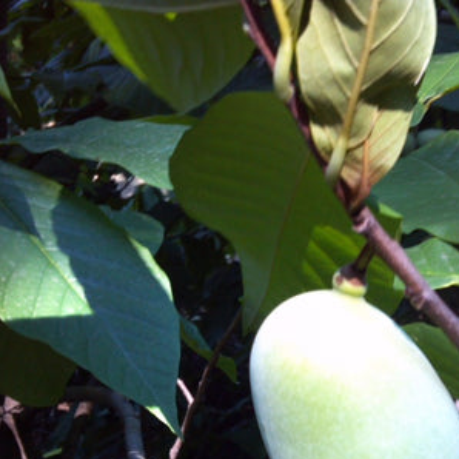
Looking through the camera, the green unripe fruit is about 389 mm away.
Looking at the sunlit leaf at x=257, y=194 and the surface at x=395, y=442, the one further back is the sunlit leaf at x=257, y=194.
Measured from the camera, the surface at x=322, y=54 is 367 mm away.
The surface at x=262, y=302 appears at a camera distance of 493 mm.
